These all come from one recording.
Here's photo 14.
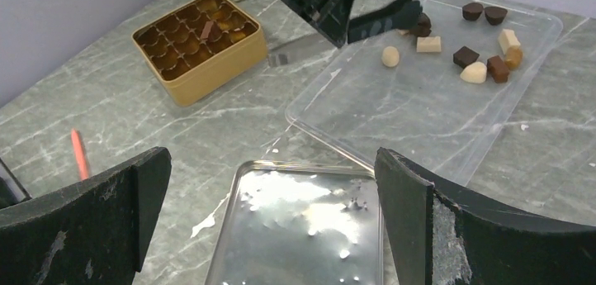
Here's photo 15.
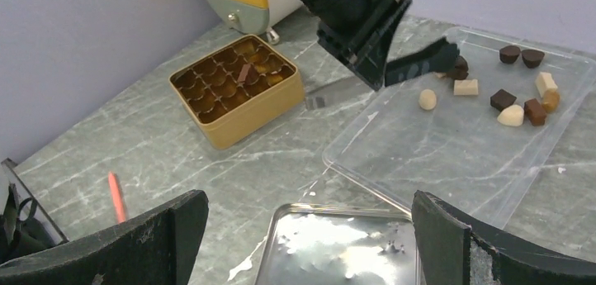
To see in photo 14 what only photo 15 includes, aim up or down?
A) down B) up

B

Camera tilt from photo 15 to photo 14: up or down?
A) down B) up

A

